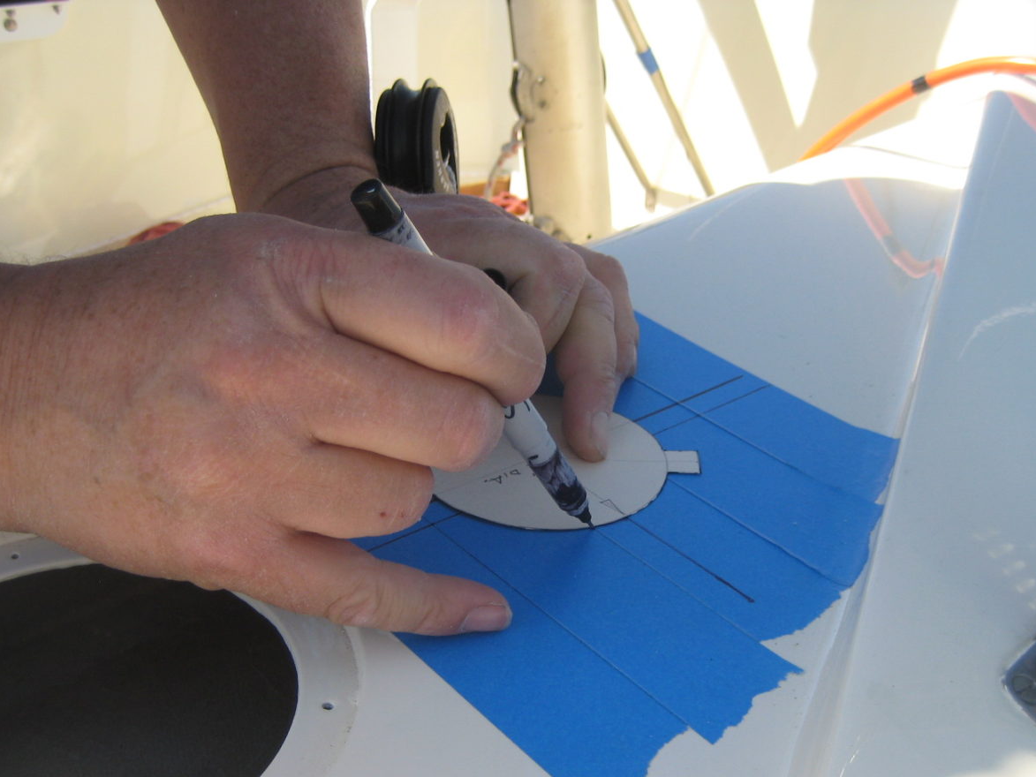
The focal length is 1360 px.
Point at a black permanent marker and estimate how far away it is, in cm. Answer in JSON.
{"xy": [515, 416], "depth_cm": 40.4}
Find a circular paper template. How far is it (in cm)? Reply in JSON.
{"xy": [533, 501], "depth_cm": 43.5}
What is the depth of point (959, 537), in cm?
41.1
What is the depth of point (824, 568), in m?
0.412
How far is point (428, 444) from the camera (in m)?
0.363
